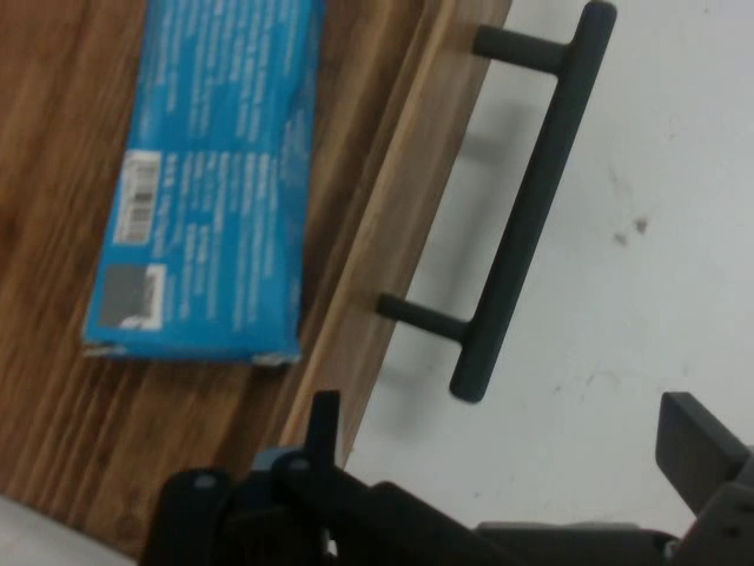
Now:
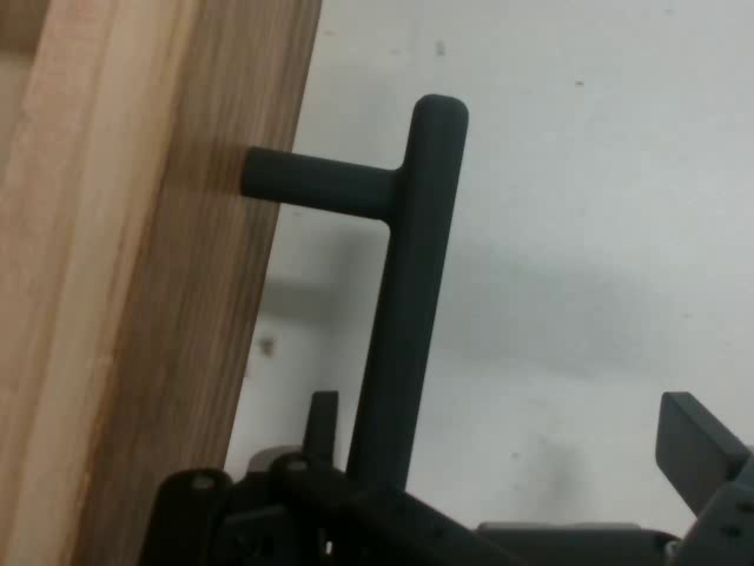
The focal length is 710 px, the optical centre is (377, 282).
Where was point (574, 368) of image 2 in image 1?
out of view
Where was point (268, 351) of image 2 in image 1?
[640, 229]
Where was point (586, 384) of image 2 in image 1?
out of view
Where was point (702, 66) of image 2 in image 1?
out of view
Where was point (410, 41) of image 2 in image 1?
out of view
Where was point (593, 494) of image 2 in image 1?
out of view
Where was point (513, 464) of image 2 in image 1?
out of view
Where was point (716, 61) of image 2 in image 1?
out of view
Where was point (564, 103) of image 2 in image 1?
out of view
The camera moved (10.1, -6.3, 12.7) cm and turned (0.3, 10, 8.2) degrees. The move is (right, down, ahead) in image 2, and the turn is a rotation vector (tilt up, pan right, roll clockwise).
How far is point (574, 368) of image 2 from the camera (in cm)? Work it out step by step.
Same point in image 1: out of view, so can't triangulate
Depth ≈ 24.7 cm
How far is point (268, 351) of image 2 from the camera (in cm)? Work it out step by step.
Same point in image 1: (640, 229)
Lens distortion: small
Without the rotation = (640, 229) rotated by (-0.3, -10, -8.2) degrees = (497, 208)
Shift in x = 497 - 268 = 229 px
Pixels from centre = 497 - 377 = 120 px
Depth = (focal length · move right - pixels from centre · move ahead) / shift = (710 · 10.1 - 120 · 12.7) / 229 = (7171 - 1524) / 229 = 5647 / 229 = 24.7 cm
